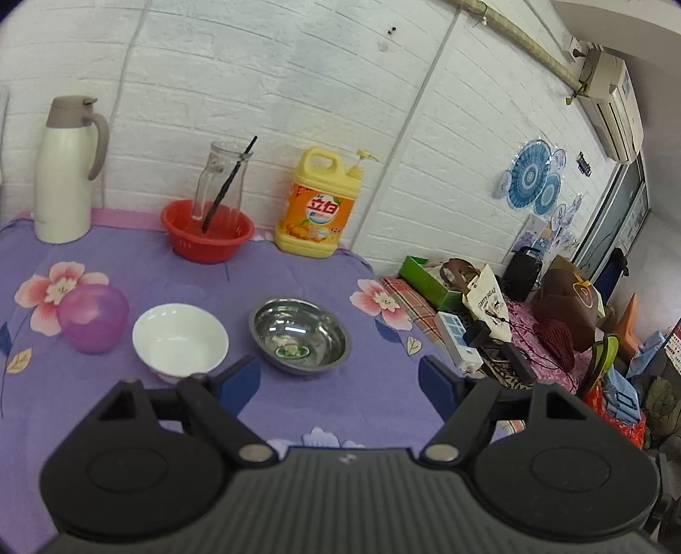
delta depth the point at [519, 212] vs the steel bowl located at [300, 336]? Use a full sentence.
The additional distance from the camera to the point at [519, 212], beyond the steel bowl located at [300, 336], is 74.8 centimetres.
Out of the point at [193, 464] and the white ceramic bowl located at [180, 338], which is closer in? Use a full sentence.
Looking at the point at [193, 464] and the white ceramic bowl located at [180, 338], the camera sits closer to the point at [193, 464].
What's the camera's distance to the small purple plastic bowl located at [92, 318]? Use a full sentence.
The distance between the lens and the small purple plastic bowl located at [92, 318] is 31.9 centimetres.
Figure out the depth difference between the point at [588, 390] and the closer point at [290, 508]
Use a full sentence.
The extra depth of the point at [588, 390] over the point at [290, 508] is 85.4 centimetres.
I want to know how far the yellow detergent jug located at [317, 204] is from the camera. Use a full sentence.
The distance from the camera to the yellow detergent jug located at [317, 204] comes out to 64.5 centimetres.
